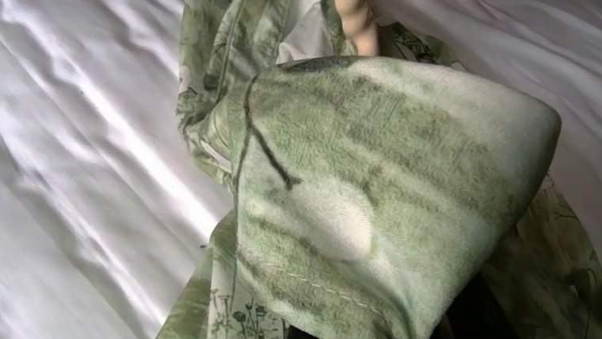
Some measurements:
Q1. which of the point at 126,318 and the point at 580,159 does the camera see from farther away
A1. That's the point at 580,159.

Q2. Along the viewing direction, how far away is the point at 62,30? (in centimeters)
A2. It's 40.7 centimeters away.

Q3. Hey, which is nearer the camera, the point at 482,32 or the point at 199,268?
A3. Closer: the point at 199,268

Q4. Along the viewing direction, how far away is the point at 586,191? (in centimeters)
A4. Maybe 43.8 centimeters.

